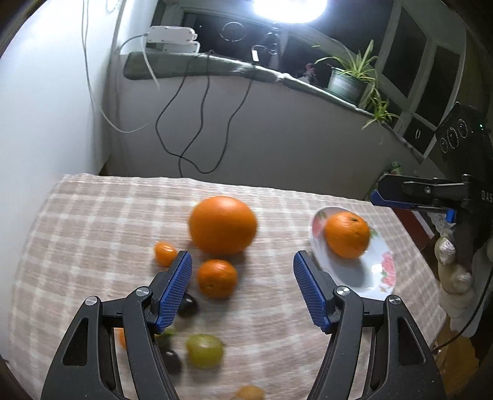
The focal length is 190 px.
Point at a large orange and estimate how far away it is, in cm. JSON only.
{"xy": [221, 222], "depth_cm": 18.4}
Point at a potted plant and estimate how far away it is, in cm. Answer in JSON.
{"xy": [348, 82], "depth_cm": 50.3}
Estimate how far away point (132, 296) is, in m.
0.068
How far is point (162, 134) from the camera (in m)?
0.478
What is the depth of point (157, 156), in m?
0.524
